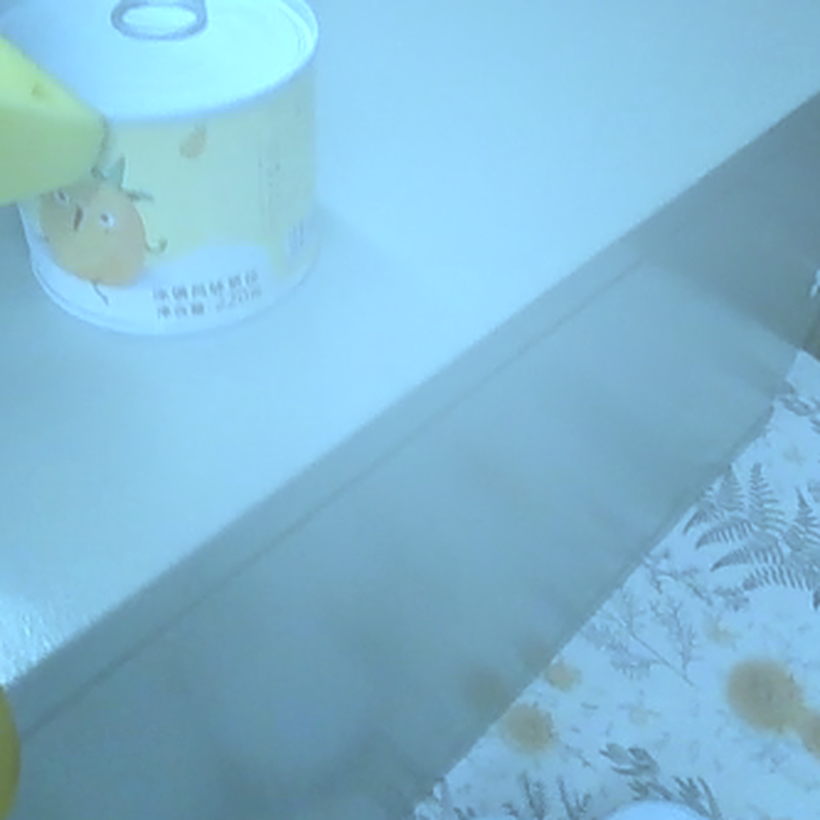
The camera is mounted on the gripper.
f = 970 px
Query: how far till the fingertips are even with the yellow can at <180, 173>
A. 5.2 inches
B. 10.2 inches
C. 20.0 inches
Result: A
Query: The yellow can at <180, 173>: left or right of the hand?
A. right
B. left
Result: B
